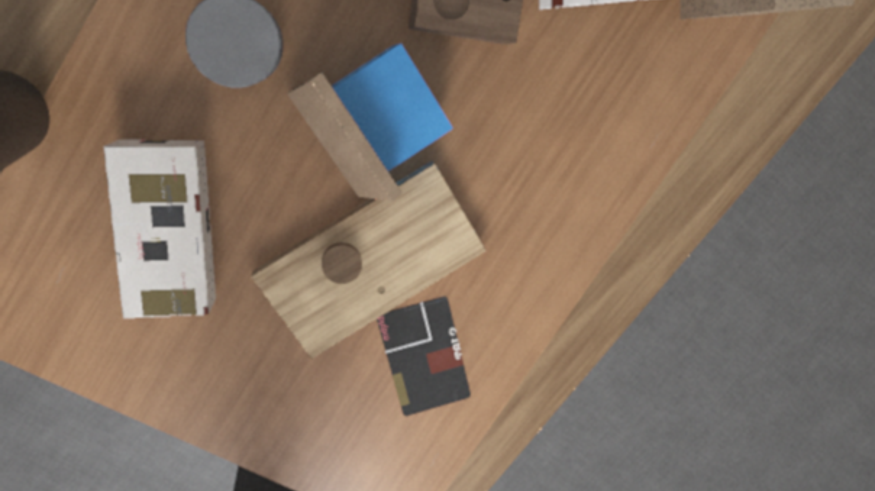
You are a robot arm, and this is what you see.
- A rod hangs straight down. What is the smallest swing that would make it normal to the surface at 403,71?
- About 0 deg
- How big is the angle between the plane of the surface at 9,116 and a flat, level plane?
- About 84 deg
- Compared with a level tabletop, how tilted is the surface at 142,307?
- About 0 deg
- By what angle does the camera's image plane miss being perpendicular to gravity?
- About 17 deg
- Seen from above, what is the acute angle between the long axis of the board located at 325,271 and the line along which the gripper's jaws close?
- About 33 deg
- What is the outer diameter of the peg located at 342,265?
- About 0.027 m
